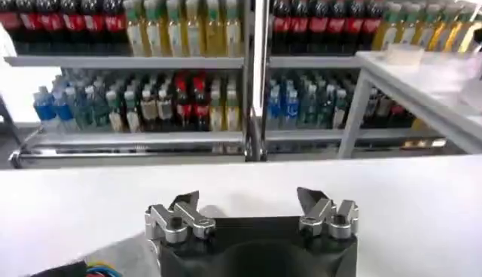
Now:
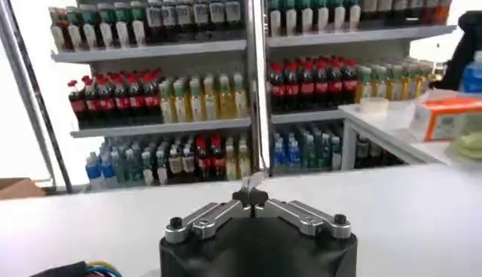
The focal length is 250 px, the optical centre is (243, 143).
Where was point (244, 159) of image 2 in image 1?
[232, 108]
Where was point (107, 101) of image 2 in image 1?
[51, 17]
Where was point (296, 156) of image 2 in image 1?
[293, 110]
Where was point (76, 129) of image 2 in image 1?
[13, 55]
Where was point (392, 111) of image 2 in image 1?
[427, 65]
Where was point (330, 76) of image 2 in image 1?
[349, 11]
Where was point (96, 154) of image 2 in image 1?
[48, 90]
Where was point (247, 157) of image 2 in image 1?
[236, 106]
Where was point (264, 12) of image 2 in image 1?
out of view
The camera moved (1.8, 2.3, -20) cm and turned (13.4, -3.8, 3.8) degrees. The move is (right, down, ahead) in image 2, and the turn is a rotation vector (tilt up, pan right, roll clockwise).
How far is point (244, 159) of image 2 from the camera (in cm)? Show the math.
Match in image 1: (232, 108)
Lens distortion: small
Without the rotation = (232, 108) rotated by (-13.4, 3.8, -3.8) degrees = (248, 167)
Disparity in y = 167 - 159 = 8 px, too small to triangulate
Depth by eye ≈ 129.5 cm
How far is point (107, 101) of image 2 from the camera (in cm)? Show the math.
Match in image 1: (51, 17)
Lens distortion: small
Without the rotation = (51, 17) rotated by (-13.4, 3.8, -3.8) degrees = (84, 98)
Disparity in x = 84 - 107 = -23 px
Pixels from centre = 84 - 243 = -159 px
Depth = (focal length * move right - pixels from centre * move ahead) / disparity = (250 * 1.8 - (-159) * (-20)) / (-23) = (450 - 3180) / (-23) = -2730 / (-23) = 118.7 cm
